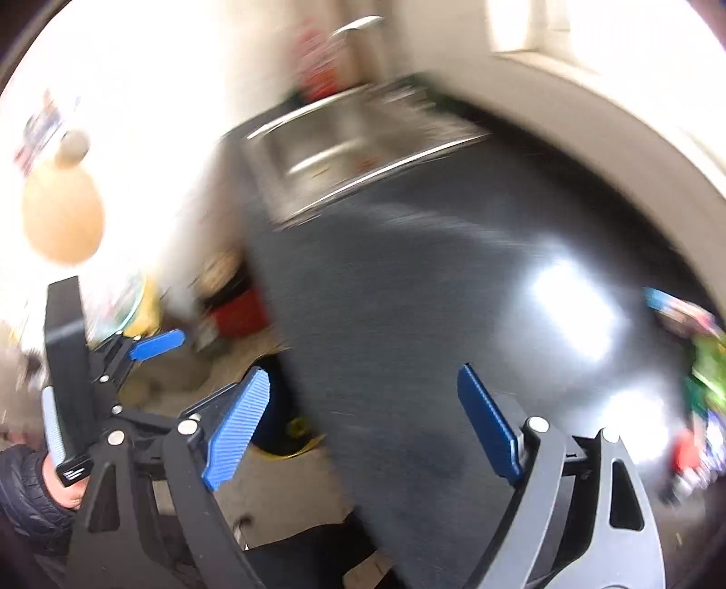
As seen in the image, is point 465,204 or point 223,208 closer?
point 465,204

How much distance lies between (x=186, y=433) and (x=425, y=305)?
252 mm

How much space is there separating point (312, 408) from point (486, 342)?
0.181 meters

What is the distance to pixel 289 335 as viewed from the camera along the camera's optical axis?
0.300 meters

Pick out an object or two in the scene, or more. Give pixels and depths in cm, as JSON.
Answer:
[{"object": "steel sink", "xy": [345, 145], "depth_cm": 75.4}, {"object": "dark glossy counter", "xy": [454, 295], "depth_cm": 28.3}]

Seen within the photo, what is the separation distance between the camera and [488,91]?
0.399 m

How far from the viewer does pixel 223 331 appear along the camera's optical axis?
3.666ft

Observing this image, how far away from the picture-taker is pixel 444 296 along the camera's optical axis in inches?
11.22

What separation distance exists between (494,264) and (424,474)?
0.758 feet

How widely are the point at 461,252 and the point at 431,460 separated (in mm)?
225

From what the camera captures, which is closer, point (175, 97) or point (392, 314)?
point (392, 314)

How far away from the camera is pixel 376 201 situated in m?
0.379

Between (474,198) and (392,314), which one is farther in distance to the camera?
(474,198)

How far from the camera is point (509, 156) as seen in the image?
385 mm

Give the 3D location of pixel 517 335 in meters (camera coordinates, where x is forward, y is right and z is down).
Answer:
(0.246, 0.152, 0.037)

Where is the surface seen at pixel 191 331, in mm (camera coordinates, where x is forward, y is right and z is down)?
(1120, -821, 157)

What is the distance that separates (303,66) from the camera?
60.8 cm

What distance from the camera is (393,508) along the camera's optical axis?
0.192 m
